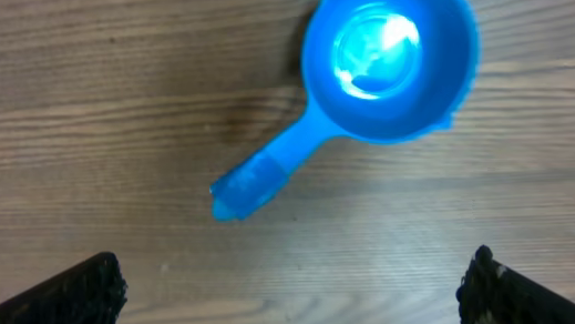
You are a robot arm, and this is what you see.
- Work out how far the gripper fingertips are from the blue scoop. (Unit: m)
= 0.167
